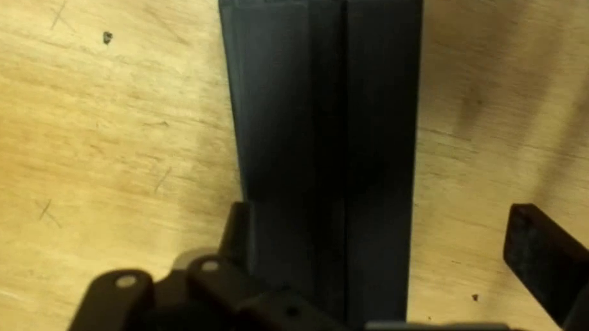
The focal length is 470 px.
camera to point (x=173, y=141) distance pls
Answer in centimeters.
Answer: Point (x=173, y=141) has a depth from the camera of 23.3 centimeters.
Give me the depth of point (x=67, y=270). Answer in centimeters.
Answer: The z-distance from the camera to point (x=67, y=270) is 26.1 centimeters.
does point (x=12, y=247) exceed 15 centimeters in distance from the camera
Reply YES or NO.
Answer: YES
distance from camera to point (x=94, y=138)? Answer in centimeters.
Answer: The distance from the camera to point (x=94, y=138) is 23.3 centimeters.
